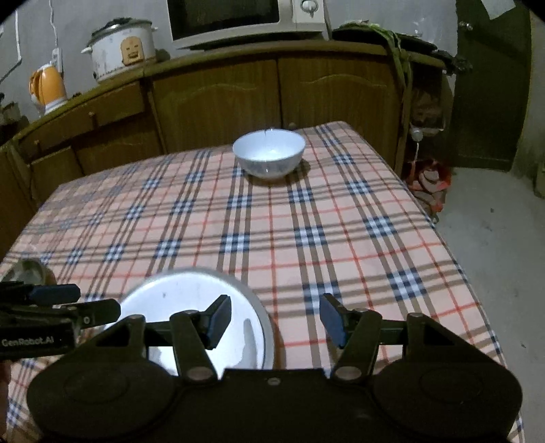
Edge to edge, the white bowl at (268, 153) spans 4.4 inches.
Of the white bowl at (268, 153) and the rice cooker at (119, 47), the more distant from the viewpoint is the rice cooker.
